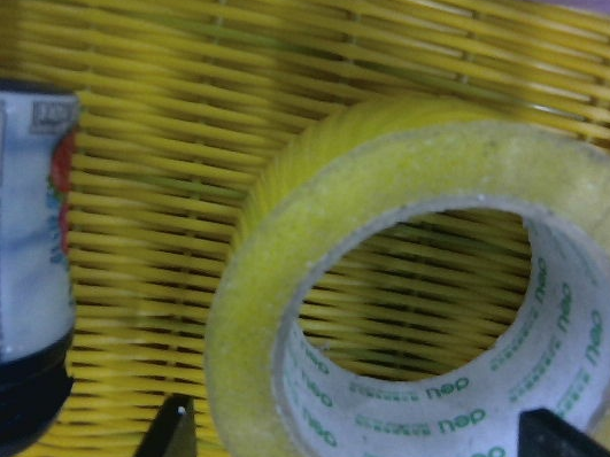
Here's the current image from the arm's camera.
1. How far away from the viewer does point (x=40, y=451) sit (centimeters)?
~22.0 cm
2. Estimate the distance from the camera to point (x=523, y=240). (in centimeters)
~19.3 cm
3. Would you say point (x=97, y=33) is behind point (x=532, y=455), depth-wise, from the camera's view?
yes
4. How far does point (x=508, y=36) lie from the point of view of this shot (centimeters)?
~17.0 cm
5. I'd like the distance from the camera to point (x=534, y=295). (in centimeters)
~19.4 cm
6. Say the depth of point (x=80, y=177). (in centimeters)
~18.1 cm
7. Can you estimate how far point (x=97, y=33) is from point (x=532, y=455) (centimeters)?
~17.6 cm
8. In the actual world, point (x=508, y=36) is how far from point (x=523, y=240) (centimeters)?
~7.2 cm
